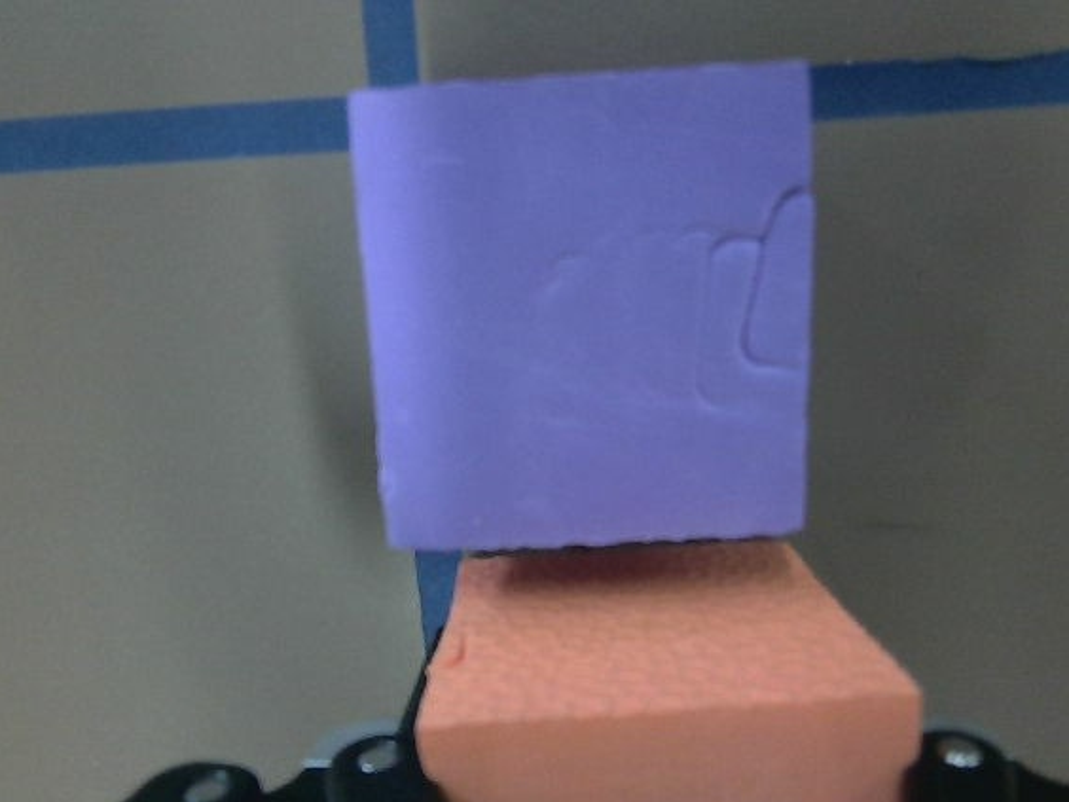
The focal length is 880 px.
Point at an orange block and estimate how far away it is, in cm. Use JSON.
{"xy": [658, 729], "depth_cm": 10.6}
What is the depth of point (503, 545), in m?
0.119
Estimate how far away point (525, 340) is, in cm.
11.4
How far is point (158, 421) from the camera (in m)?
0.181
